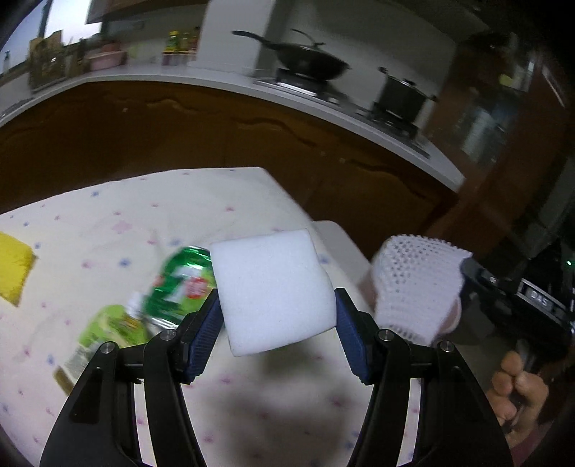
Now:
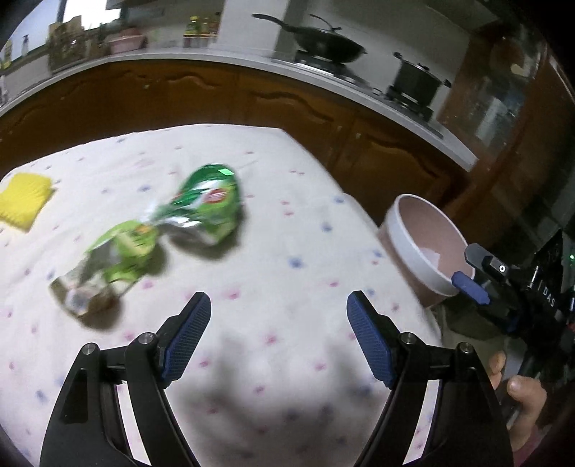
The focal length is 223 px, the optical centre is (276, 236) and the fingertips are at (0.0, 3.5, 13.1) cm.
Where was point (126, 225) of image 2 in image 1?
[113, 311]
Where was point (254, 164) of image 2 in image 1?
[235, 224]
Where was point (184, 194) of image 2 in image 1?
[165, 280]
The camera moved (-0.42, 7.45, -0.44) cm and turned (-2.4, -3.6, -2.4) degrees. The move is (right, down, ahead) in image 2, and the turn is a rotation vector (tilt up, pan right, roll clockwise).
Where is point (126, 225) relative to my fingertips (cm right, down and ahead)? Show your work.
In image 1: (113, 311)
Lens distortion: too large to triangulate
Estimated depth ≈ 18.0 cm
Right of the camera ≈ -14.6 cm
Down from the camera ≈ -1.1 cm
From the fingertips = (right, down, depth) − fingertips = (-14.6, -1.1, 18.0) − (0.0, 3.5, 13.1) = (-14.6, -4.6, 4.9) cm
Between the fingers? no
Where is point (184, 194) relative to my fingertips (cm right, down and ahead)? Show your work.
In image 1: (165, 280)
Lens distortion: too large to triangulate
Estimated depth ≈ 21.7 cm
Right of the camera ≈ -9.8 cm
Down from the camera ≈ -4.4 cm
From the fingertips = (right, down, depth) − fingertips = (-9.8, -4.4, 21.7) − (0.0, 3.5, 13.1) = (-9.8, -7.9, 8.6) cm
Between the fingers? no
